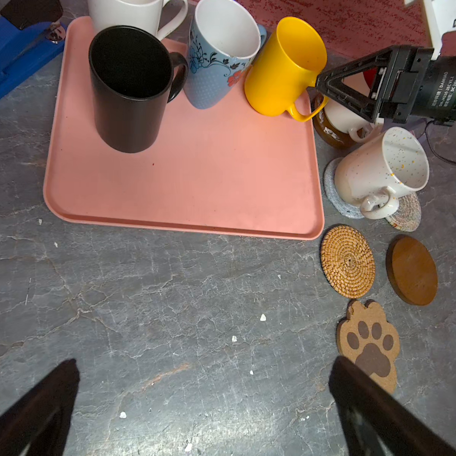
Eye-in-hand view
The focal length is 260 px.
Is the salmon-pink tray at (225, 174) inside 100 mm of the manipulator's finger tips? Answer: Nope
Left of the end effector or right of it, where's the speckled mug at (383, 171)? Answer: right
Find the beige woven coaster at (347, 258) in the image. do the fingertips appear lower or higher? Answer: Lower
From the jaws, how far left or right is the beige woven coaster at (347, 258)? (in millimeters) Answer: 231 right
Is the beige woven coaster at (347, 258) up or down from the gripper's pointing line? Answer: down
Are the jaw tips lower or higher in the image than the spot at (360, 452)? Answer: Higher
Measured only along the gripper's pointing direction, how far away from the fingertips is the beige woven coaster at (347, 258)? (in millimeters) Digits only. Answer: 278
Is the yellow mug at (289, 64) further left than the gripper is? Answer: Nope
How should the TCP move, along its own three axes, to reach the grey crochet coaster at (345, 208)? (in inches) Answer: 9.4 right, then 3.1 down, then 13.1 forward
